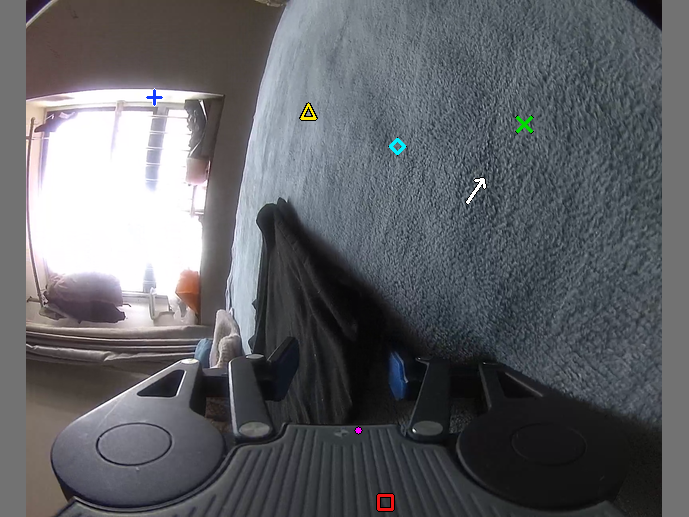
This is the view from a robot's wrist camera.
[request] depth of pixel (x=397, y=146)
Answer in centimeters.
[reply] 11.8 centimetres
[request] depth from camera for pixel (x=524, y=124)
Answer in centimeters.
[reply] 6.2 centimetres
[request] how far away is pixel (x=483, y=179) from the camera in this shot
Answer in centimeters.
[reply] 7.8 centimetres
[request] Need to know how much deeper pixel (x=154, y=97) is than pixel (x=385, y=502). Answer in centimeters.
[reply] 125.8 centimetres
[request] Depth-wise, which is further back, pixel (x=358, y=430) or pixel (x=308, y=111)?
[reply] Pixel (x=308, y=111)
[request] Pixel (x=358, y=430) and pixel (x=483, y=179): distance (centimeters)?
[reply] 7.6 centimetres
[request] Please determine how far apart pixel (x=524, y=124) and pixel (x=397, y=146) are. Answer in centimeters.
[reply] 6.3 centimetres
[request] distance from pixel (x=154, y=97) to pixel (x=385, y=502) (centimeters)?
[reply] 203.6 centimetres
